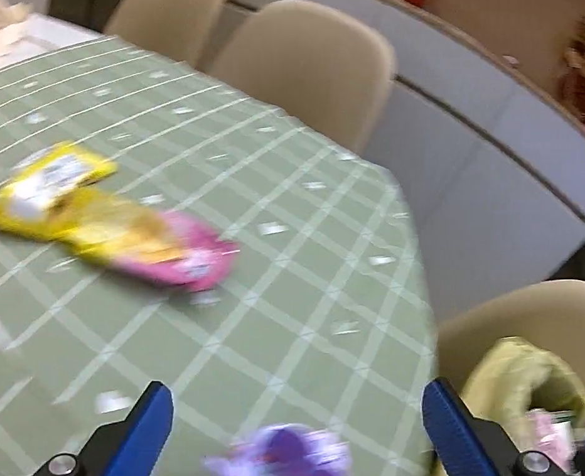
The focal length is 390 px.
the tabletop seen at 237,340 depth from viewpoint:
0.25 m
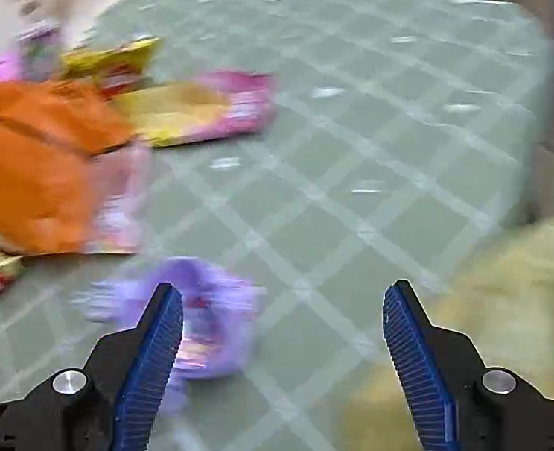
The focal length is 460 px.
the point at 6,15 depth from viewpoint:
0.50 m
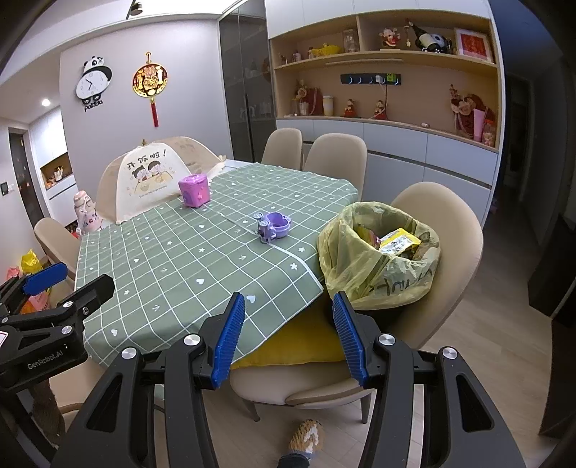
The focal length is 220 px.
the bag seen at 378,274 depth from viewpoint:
0.34 m
